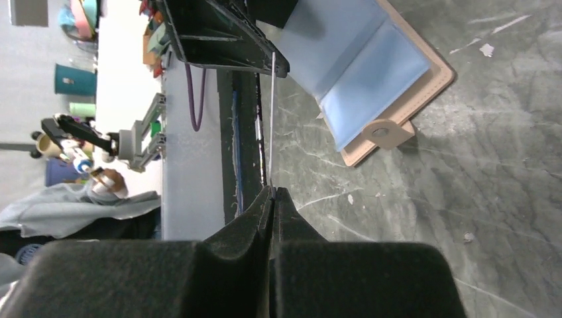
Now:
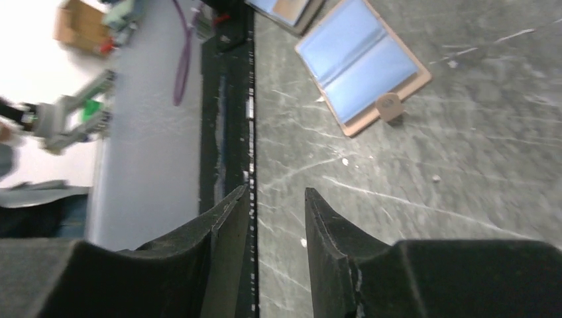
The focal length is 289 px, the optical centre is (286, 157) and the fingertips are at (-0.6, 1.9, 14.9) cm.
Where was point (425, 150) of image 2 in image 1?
[450, 191]
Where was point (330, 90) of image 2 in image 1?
[326, 106]
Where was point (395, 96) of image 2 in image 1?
[389, 122]
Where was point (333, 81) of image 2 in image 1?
[327, 95]
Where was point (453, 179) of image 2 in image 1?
[496, 242]
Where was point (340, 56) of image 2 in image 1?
[332, 60]
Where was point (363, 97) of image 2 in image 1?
[360, 115]
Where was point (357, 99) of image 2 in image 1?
[353, 119]
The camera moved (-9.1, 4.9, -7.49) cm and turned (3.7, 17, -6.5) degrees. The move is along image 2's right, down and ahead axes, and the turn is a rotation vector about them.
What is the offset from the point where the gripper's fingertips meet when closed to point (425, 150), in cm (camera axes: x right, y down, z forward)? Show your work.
Match in image 1: (450, 191)
Lens distortion: small
Without the rotation = (450, 191) rotated by (-3.7, -17, 6.5) degrees = (346, 218)
Disparity in x = 346 − 425 = -79 px
Pixels from centre = 346 − 286 = 60 px
Depth = (focal length × move right − pixels from centre × move ahead) ÷ disparity = (289 × (-9.1) − 60 × (-7.49)) ÷ (-79) = (-2629.9 − (-449.4)) ÷ (-79) = -2180.5 ÷ (-79) = 27.6 cm
Right of the camera = (x − centre x) × depth ÷ focal length = (425 − 286) × 27.6 ÷ 289 = 13.3 cm
Down from the camera = (y − centre y) × depth ÷ focal length = (150 − 157) × 27.6 ÷ 289 = -0.7 cm
Offset = (right, down, depth) − fingertips = (13.3, -0.7, 27.6) − (-0.6, 1.9, 14.9) = (13.9, -2.6, 12.7) cm
Would the fingertips close on that exact spot? no
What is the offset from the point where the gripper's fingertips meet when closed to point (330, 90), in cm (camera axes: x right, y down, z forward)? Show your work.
Match in image 1: (326, 106)
Lens distortion: small
Without the rotation = (326, 106) rotated by (-3.7, -17, 6.5) degrees = (244, 125)
Disparity in x = 244 − 330 = -86 px
Pixels from centre = 244 − 286 = -42 px
Depth = (focal length × move right − pixels from centre × move ahead) ÷ disparity = (289 × (-9.1) − (-42) × (-7.49)) ÷ (-86) = (-2629.9 − 314.58) ÷ (-86) = -2944.48 ÷ (-86) = 34.2 cm
Right of the camera = (x − centre x) × depth ÷ focal length = (330 − 286) × 34.2 ÷ 289 = 5.2 cm
Down from the camera = (y − centre y) × depth ÷ focal length = (90 − 157) × 34.2 ÷ 289 = -7.9 cm
Offset = (right, down, depth) − fingertips = (5.2, -7.9, 34.2) − (-0.6, 1.9, 14.9) = (5.8, -9.8, 19.3) cm
Would the fingertips close on that exact spot? no
